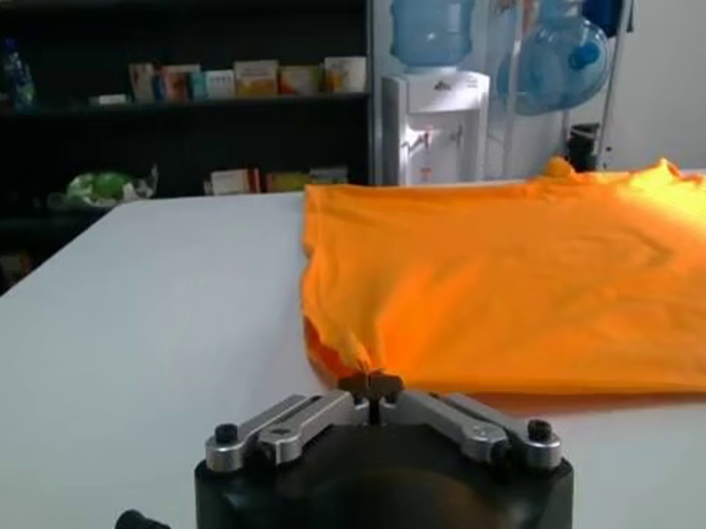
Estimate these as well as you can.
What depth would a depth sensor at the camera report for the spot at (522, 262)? 41.9 cm
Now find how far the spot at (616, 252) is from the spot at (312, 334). 29.7 cm
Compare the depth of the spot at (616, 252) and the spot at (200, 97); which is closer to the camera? The spot at (616, 252)
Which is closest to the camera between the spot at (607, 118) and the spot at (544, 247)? The spot at (544, 247)
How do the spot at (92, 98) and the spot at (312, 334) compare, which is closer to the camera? The spot at (312, 334)
